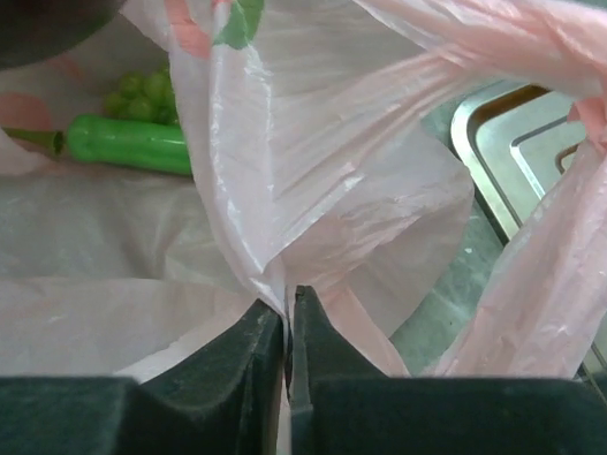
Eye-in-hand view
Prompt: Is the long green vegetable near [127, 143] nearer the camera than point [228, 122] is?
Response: no

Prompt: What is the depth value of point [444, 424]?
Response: It's roughly 0.031 m from the lens.

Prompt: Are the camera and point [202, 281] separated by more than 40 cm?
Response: no

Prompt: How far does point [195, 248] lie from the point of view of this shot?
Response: I'd say 0.334 m.

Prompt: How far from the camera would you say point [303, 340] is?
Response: 0.099 m from the camera.

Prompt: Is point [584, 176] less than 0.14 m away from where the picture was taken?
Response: yes

